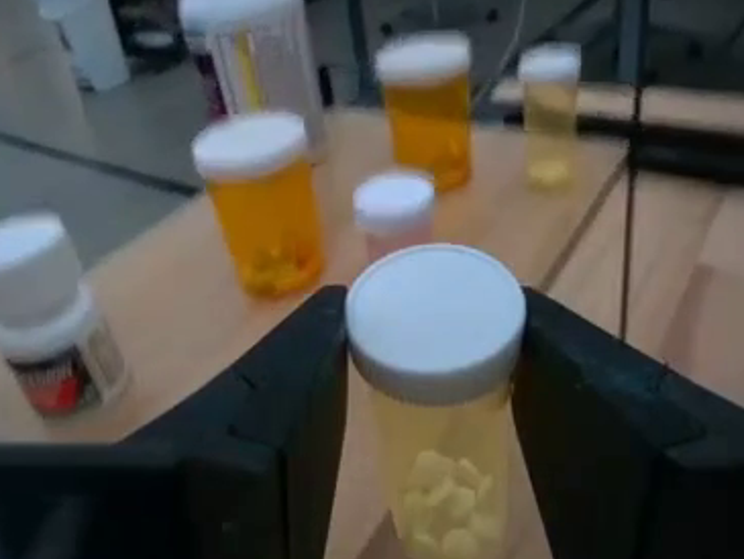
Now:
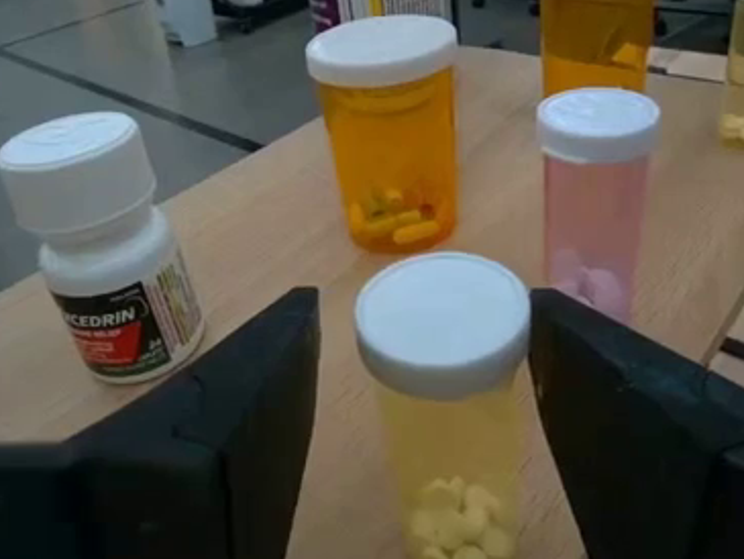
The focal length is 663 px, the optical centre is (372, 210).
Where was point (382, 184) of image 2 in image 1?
[263, 245]
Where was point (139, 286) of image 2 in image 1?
[74, 347]
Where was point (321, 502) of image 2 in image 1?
hidden
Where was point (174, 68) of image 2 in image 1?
[87, 114]
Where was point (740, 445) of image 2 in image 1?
on the gripper
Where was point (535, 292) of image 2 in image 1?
on the gripper
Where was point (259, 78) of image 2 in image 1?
[175, 117]
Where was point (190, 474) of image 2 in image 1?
on the gripper
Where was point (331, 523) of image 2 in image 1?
hidden
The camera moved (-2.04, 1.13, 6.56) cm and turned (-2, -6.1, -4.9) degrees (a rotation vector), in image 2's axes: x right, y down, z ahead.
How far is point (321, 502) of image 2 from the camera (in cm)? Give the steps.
In image 1: hidden, so can't triangulate
Depth ≈ 14.2 cm
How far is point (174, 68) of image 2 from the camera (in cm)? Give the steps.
In image 1: (87, 114)
Lens distortion: small
Corrected for the turn = (87, 114) rotated by (2, 6.1, 4.9) degrees = (175, 74)
Parallax in y = 74 - 68 = 6 px, too small to triangulate
Depth ≈ 343.2 cm
